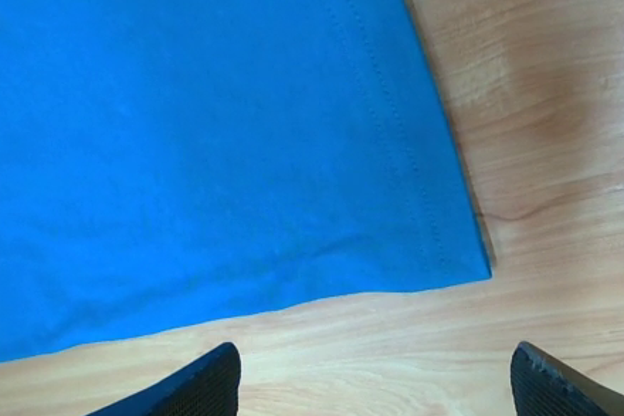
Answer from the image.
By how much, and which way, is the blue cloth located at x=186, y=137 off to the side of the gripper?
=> 68mm left.
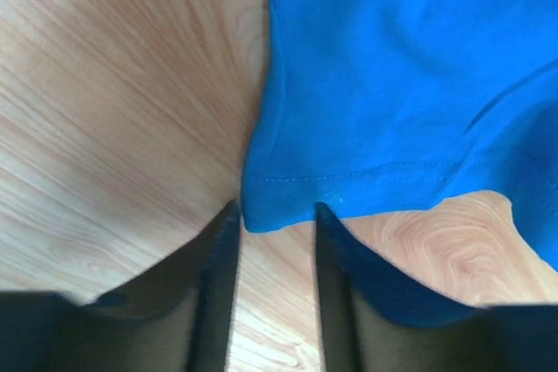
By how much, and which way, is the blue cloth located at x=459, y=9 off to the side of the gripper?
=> 54mm right.
